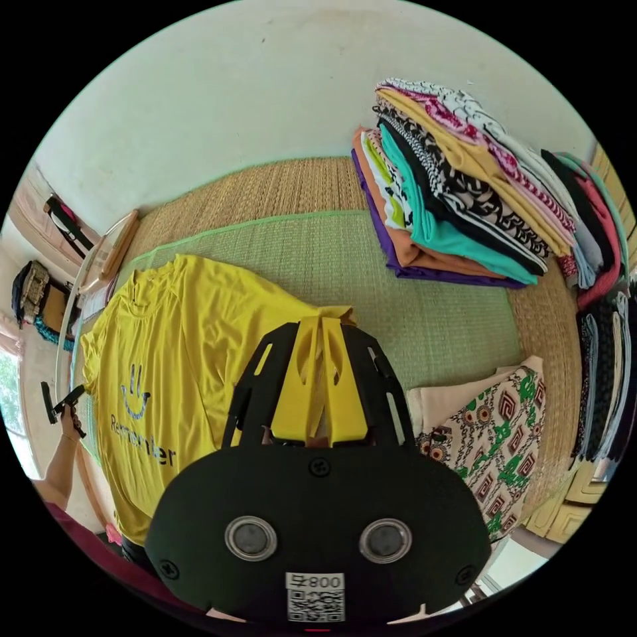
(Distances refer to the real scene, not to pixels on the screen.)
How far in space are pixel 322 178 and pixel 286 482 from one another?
493 millimetres

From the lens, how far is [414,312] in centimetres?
24.7

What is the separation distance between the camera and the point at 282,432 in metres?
0.06

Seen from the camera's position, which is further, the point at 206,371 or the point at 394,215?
the point at 206,371

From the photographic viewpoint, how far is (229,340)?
267 mm

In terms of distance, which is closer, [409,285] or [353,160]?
[409,285]

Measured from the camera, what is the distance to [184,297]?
0.30 m

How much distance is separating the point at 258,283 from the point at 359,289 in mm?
160

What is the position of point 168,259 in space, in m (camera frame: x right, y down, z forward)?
(-0.361, -0.153, 0.349)

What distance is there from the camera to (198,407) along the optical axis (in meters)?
0.24

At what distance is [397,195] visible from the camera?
20.3 centimetres

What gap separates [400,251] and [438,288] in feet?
0.31

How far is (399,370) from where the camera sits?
0.23 metres

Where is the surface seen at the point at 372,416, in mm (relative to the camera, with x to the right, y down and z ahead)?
(21, 35, 64)

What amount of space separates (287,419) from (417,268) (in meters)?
0.26

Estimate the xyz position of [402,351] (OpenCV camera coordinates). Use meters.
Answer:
(0.114, 0.038, 0.233)

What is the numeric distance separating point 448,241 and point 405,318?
0.12 m

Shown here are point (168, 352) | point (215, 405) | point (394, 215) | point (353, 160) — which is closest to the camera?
point (394, 215)

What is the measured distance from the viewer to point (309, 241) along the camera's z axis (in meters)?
0.31

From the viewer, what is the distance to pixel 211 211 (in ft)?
1.23

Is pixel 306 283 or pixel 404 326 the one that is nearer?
pixel 404 326

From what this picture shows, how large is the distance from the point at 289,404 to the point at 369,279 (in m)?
0.24

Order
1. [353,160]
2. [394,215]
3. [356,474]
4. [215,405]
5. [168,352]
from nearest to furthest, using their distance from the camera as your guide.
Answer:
[356,474], [394,215], [215,405], [168,352], [353,160]
